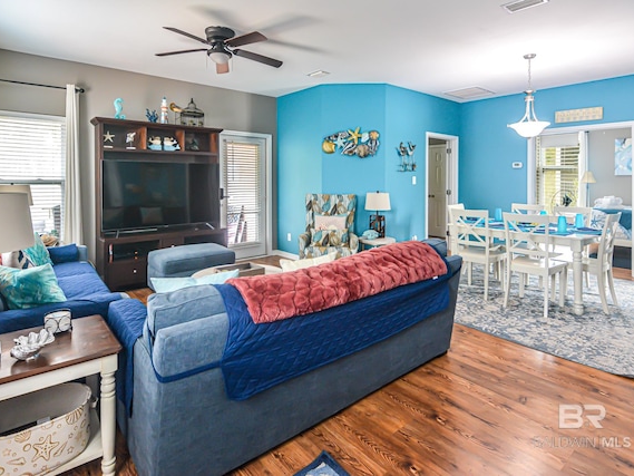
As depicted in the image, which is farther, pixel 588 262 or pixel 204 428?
pixel 588 262

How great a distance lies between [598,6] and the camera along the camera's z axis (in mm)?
3260

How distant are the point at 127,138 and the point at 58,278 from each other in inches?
90.8

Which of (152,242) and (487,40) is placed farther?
(152,242)

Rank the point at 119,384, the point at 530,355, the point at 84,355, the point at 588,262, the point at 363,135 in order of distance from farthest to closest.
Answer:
the point at 363,135
the point at 588,262
the point at 530,355
the point at 119,384
the point at 84,355

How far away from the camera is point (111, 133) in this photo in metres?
4.96

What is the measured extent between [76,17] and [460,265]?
12.4 ft

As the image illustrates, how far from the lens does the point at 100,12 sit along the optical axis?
333 centimetres

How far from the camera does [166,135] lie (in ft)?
17.6

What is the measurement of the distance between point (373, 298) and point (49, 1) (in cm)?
338

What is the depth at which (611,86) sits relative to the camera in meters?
5.45

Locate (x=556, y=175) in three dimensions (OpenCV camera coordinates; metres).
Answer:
(4.47, -1.16, 7.56)

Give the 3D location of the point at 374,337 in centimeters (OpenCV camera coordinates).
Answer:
(32, 55, 222)

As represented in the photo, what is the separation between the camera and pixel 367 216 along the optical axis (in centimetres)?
593

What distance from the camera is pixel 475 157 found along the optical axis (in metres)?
7.00

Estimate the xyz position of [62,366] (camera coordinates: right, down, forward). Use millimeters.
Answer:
(-944, 476, 1478)

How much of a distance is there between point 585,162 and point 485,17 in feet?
16.5

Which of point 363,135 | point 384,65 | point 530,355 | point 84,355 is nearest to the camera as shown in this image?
point 84,355

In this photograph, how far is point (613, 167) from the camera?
7377 millimetres

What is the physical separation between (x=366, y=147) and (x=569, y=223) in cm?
271

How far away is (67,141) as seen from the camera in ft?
15.1

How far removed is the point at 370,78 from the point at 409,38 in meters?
1.53

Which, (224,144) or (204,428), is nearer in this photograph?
(204,428)
